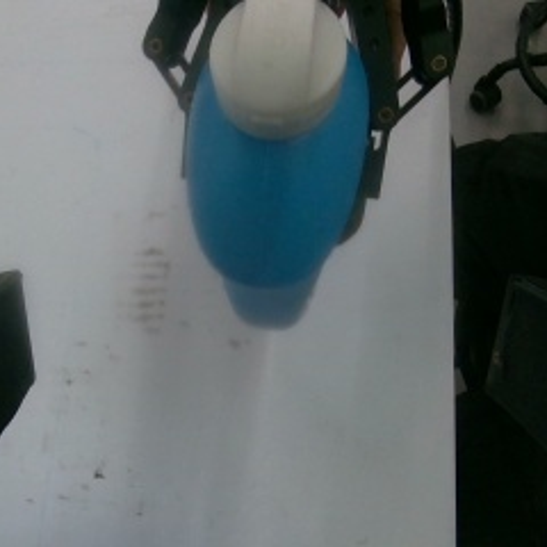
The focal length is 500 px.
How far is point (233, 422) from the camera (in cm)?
36.8
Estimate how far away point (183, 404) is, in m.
0.377
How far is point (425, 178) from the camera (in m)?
0.397
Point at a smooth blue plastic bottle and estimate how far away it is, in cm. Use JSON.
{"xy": [272, 188], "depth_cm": 13.7}
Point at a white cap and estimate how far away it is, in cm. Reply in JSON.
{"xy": [279, 51], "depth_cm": 10.9}
